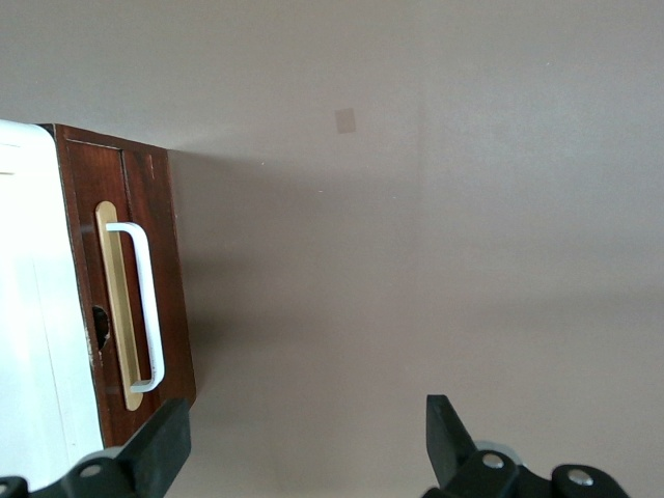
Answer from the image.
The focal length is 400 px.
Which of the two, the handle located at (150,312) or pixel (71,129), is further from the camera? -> handle located at (150,312)
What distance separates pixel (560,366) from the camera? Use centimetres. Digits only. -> 56.7
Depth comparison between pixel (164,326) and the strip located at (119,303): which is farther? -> pixel (164,326)
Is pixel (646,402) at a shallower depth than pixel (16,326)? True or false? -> False.
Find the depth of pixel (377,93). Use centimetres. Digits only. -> 50.5
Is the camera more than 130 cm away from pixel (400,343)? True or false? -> False.
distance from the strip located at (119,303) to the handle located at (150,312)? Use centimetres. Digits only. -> 2.9
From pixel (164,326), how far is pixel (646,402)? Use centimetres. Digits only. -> 66.9
